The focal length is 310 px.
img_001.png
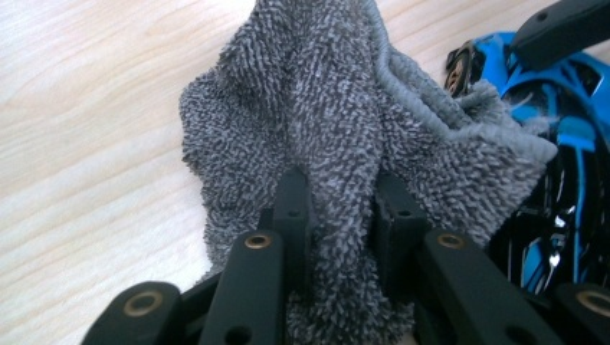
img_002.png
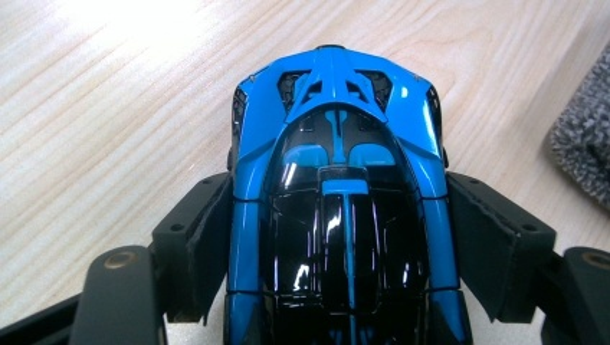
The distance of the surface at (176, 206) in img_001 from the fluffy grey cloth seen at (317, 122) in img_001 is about 3.0 in.
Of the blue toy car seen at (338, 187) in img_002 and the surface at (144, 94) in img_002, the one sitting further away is the surface at (144, 94) in img_002.
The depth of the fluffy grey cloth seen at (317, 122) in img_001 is 3.4 in.
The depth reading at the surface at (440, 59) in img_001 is 5.9 in.
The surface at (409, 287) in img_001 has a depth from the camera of 2.9 in.
